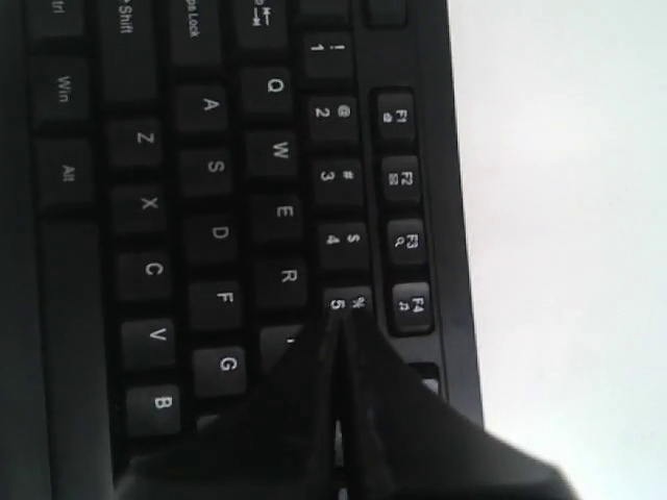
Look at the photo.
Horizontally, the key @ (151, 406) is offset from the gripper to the left.
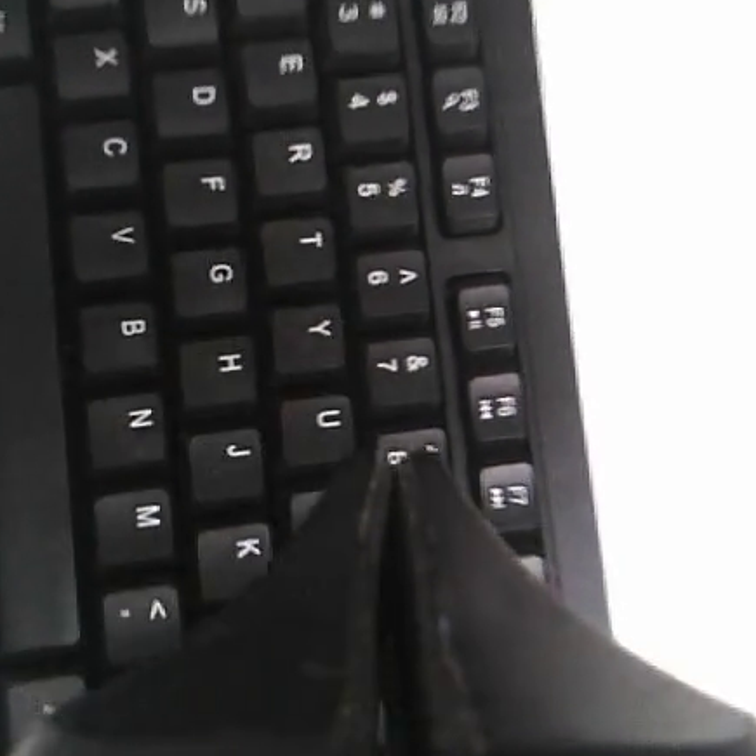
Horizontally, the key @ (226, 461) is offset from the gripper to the left.
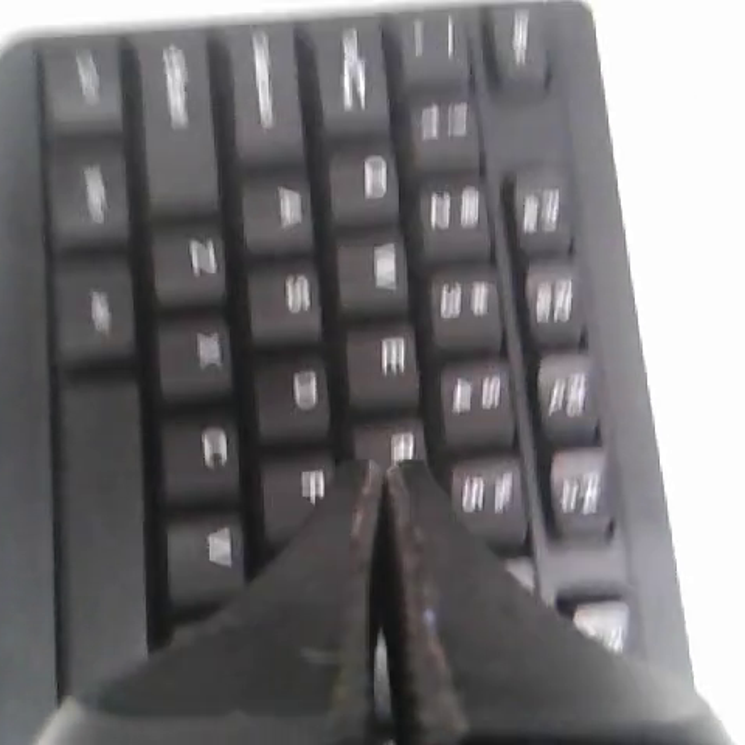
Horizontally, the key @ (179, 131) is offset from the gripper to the left.
